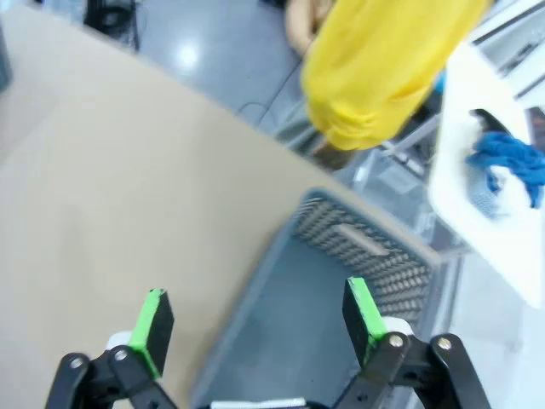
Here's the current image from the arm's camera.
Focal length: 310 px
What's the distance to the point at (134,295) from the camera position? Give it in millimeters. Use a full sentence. The range from the camera to the point at (134,295) is 363 mm.
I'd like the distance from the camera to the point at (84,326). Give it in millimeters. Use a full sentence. The estimated depth of the point at (84,326) from the camera is 326 mm.
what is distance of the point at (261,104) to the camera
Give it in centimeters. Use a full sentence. The point at (261,104) is at a depth of 168.5 cm.
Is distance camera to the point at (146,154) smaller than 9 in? No.
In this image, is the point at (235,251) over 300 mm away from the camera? Yes.
